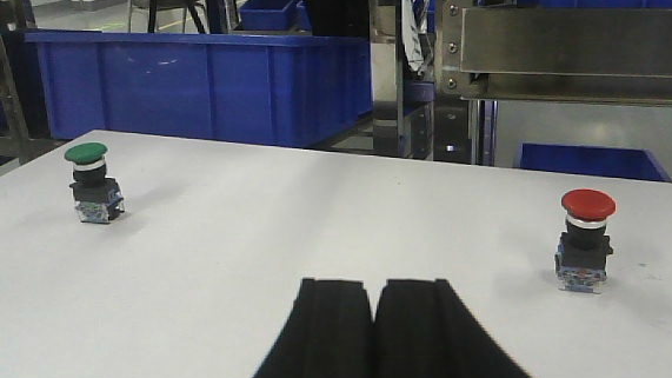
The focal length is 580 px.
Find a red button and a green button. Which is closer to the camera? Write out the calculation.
Red button: pixel (584, 204), depth ~ 43.3 cm
Green button: pixel (87, 153), depth ~ 56.0 cm
Compare the depths: 43.3 < 56.0
Answer: red button
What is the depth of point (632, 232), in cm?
52.3
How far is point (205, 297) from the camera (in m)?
0.451
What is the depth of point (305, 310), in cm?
9.8
